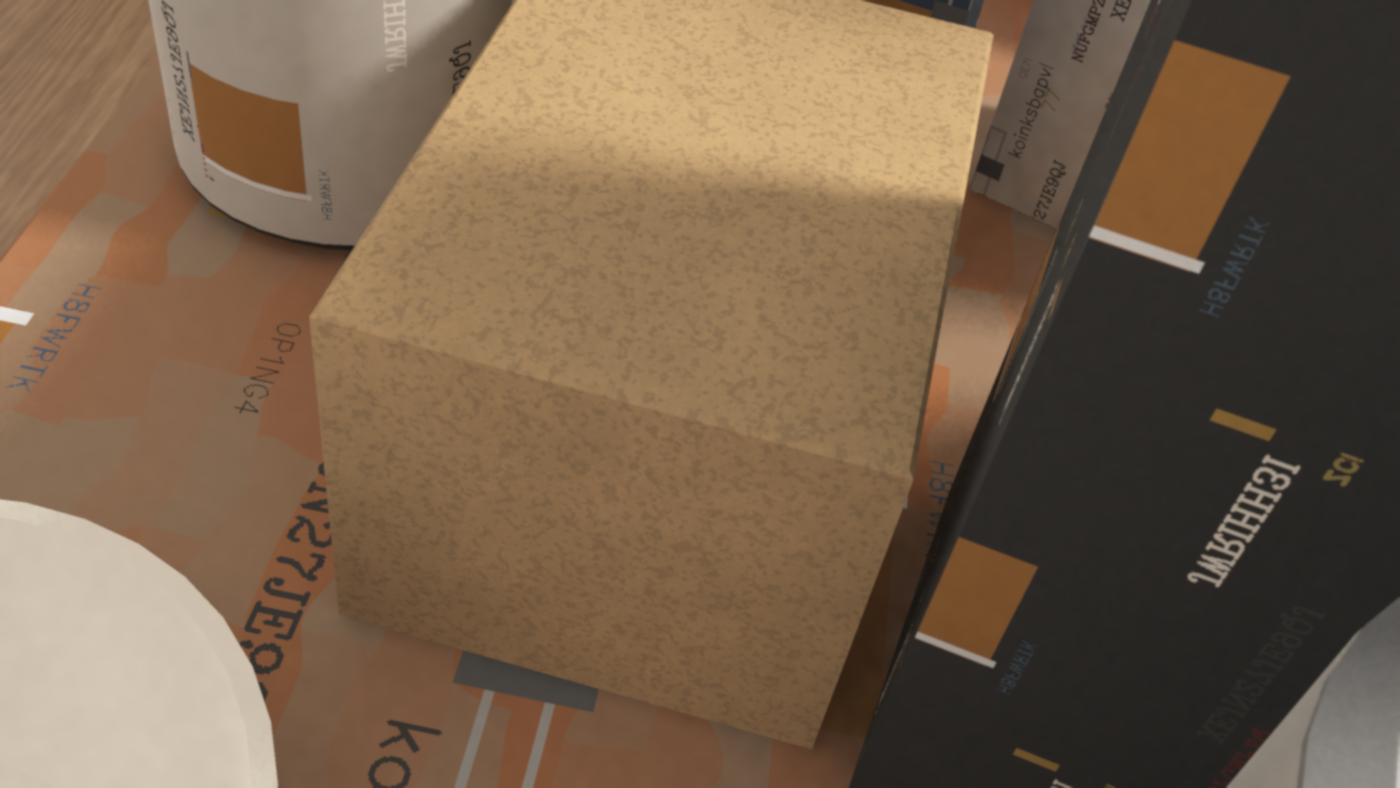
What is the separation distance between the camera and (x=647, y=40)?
22.7 centimetres

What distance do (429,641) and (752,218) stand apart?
3.35 inches

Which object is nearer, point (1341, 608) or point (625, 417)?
point (1341, 608)

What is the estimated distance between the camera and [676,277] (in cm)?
18.9

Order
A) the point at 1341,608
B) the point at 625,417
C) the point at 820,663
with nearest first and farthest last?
1. the point at 1341,608
2. the point at 625,417
3. the point at 820,663

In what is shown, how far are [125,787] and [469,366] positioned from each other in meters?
0.078

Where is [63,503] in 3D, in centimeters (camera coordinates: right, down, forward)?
(-10.5, 1.8, 23.3)

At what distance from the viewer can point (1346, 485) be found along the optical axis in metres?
0.140

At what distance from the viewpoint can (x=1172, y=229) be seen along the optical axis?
12.8cm

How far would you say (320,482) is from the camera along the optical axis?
0.243m

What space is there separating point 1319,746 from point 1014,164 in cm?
23.4

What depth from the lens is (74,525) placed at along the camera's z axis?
0.191 metres

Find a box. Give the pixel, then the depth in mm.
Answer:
(653, 345), 180 mm

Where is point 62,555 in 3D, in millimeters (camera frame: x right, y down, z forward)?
(-87, 22, 192)

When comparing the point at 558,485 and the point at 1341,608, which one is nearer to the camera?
the point at 1341,608

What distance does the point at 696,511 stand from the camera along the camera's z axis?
0.608ft

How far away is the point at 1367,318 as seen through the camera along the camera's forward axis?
12.7cm
